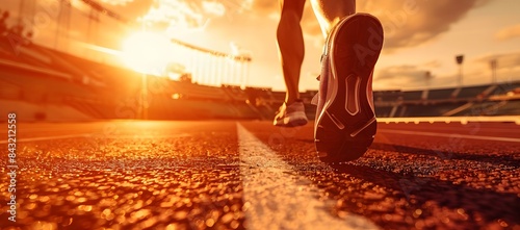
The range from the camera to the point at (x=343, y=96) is 26 inches.
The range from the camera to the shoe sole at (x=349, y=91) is 26 inches.
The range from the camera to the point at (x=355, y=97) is 26 inches.
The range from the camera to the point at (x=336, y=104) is 26 inches.
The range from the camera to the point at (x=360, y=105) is 26 inches.
